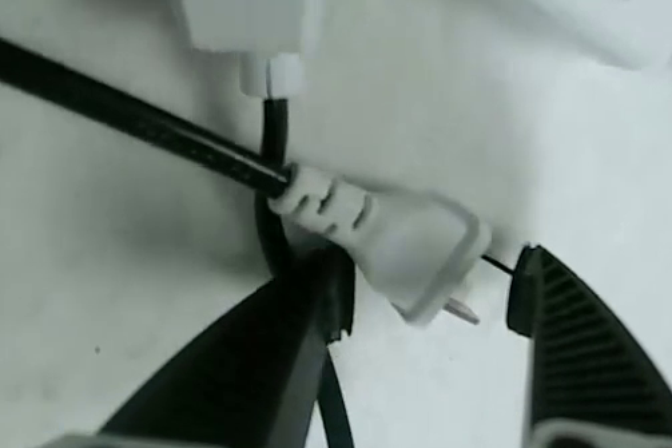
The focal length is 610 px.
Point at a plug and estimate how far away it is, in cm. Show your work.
Pixel: (416, 244)
Endpoints: (292, 174), (463, 282)
Size in pixels = sqrt((463 - 292)^2 + (282 - 174)^2) = 202 px
Real size ≈ 3.8 cm
Distance from the camera = focal length * real size / size in pixels = 610 * 3.8 / 202 = 11.5 cm
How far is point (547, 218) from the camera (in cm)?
13.0
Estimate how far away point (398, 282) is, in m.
0.114
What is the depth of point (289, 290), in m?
0.110
